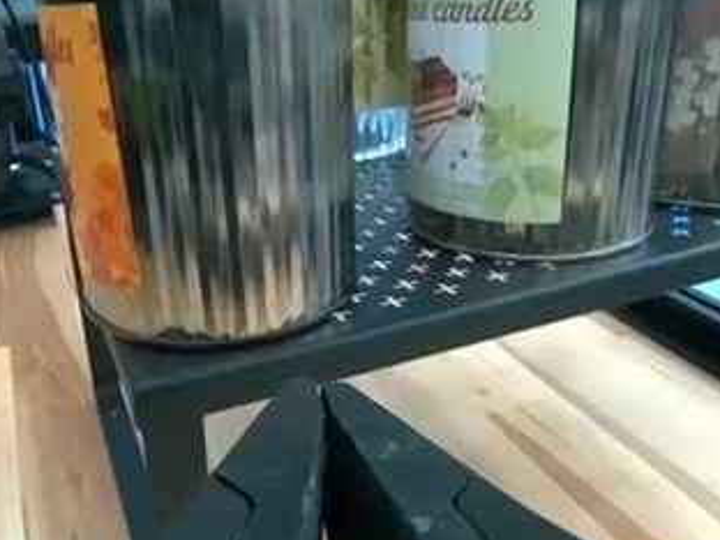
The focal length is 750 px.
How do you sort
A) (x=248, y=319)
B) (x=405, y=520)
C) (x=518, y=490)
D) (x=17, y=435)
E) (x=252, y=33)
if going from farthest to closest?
(x=17, y=435) → (x=518, y=490) → (x=248, y=319) → (x=252, y=33) → (x=405, y=520)

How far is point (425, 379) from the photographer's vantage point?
1.344ft

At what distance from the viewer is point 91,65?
0.511ft

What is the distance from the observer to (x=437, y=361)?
1.399 ft

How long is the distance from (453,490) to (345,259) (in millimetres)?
129

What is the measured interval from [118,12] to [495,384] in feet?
1.00

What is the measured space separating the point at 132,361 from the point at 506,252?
0.358 ft

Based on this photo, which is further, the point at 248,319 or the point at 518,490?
the point at 518,490

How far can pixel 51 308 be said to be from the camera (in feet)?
1.61

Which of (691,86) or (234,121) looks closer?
(234,121)

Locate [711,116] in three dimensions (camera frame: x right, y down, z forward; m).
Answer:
(0.106, -0.046, 0.242)

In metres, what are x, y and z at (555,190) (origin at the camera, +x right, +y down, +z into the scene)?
(0.052, -0.021, 0.211)

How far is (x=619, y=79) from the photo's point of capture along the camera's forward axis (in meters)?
0.20

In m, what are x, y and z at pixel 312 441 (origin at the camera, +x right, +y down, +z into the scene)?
(-0.005, 0.019, 0.082)

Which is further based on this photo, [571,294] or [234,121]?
[571,294]

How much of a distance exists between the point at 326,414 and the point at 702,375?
0.37m

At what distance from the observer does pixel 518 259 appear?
0.720 ft

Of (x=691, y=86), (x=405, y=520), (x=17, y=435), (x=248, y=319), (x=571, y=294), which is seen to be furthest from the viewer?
(x=17, y=435)

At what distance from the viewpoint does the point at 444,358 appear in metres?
0.43

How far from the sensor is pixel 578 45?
196 millimetres

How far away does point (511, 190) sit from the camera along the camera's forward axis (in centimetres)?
21.2

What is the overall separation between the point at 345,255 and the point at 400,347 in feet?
0.09

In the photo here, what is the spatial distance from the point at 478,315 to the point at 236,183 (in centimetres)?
7.3
